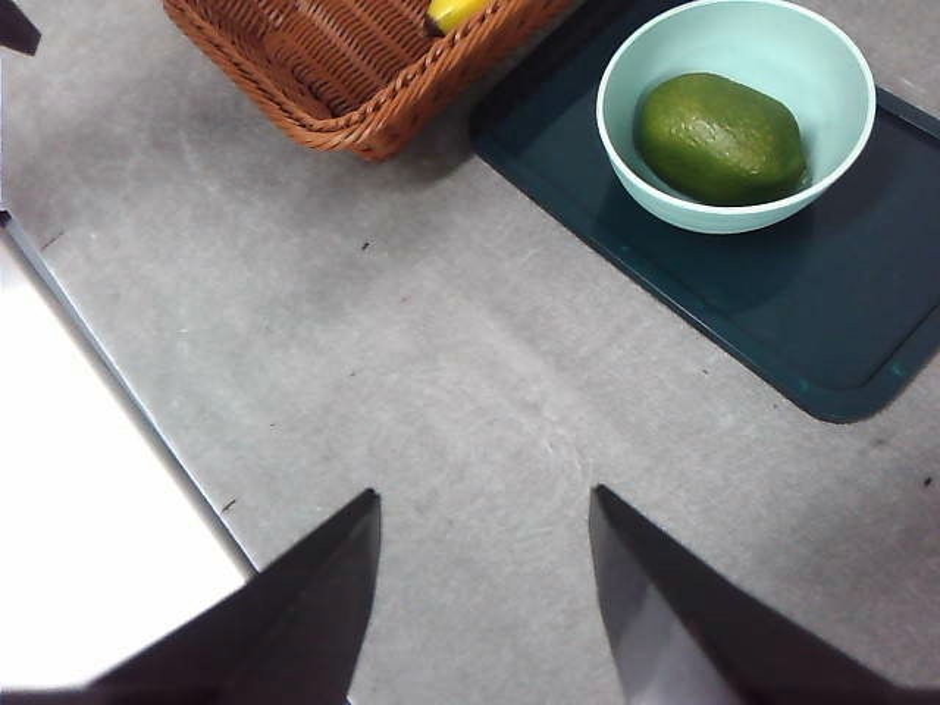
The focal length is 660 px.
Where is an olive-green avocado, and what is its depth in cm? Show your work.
Pixel: (718, 137)
Edges: (636, 139), (799, 139)
Apparent size = 799 - 636 = 163 px
Actual size ~ 7.4 cm
Distance from the camera = focal length * actual size / apparent size = 660 * 7.4 / 163 = 30.0 cm
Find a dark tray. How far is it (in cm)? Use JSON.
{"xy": [824, 331], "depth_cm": 31.4}
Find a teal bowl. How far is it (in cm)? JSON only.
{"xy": [836, 87], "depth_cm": 31.0}
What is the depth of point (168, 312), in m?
0.389
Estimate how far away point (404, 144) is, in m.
0.393
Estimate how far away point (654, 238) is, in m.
0.348
